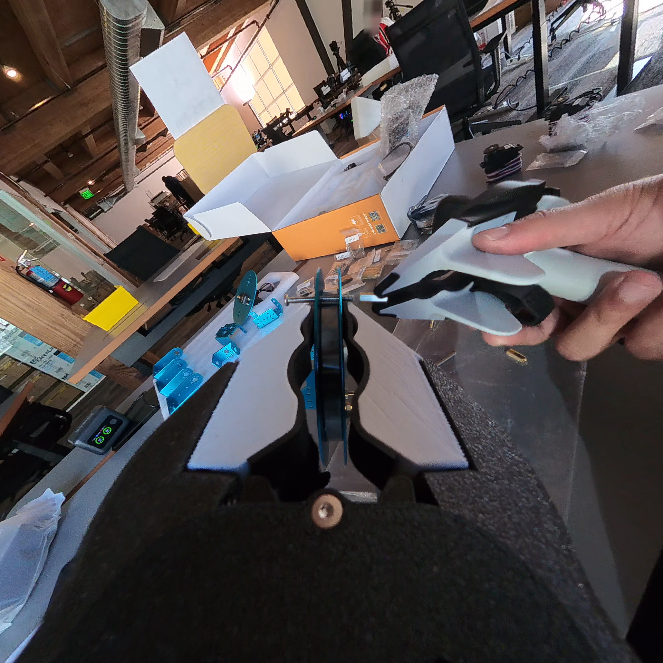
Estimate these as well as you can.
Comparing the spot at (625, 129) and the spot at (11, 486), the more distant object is the spot at (11, 486).
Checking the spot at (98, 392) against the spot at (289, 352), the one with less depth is the spot at (289, 352).
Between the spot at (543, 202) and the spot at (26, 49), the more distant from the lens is the spot at (26, 49).
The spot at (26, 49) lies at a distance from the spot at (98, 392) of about 4.7m.
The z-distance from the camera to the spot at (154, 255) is 2.0m.
